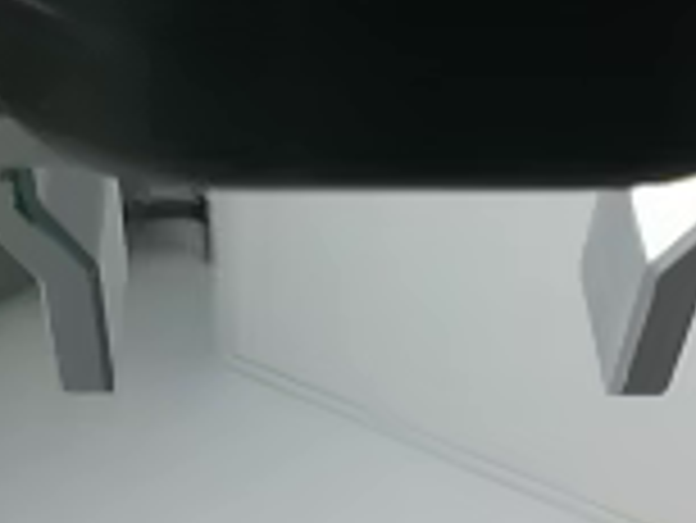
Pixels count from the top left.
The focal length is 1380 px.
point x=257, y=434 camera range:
1.77 m
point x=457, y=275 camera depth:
1.61 m
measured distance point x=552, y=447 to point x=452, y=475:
0.14 m
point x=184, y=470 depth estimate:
1.70 m
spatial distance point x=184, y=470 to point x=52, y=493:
0.16 m
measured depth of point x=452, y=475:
1.70 m
